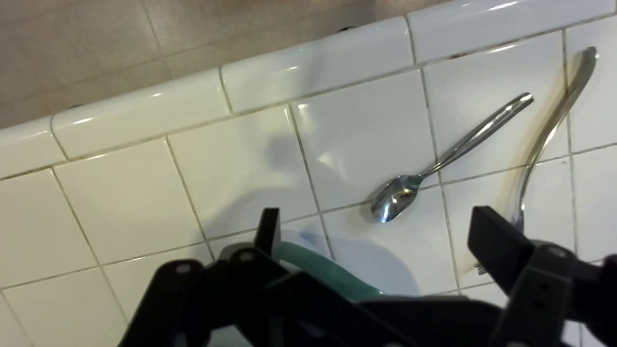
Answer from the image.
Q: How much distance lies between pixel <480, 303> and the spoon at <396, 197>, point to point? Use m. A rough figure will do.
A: 0.21 metres
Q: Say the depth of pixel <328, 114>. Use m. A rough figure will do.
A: 0.30 metres
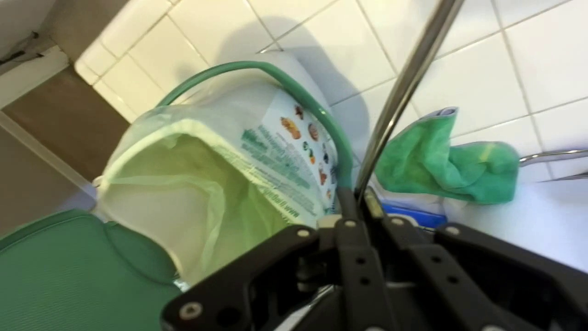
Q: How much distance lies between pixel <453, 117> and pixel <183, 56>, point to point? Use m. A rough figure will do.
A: 0.38 metres
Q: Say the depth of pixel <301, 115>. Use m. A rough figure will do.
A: 0.37 metres
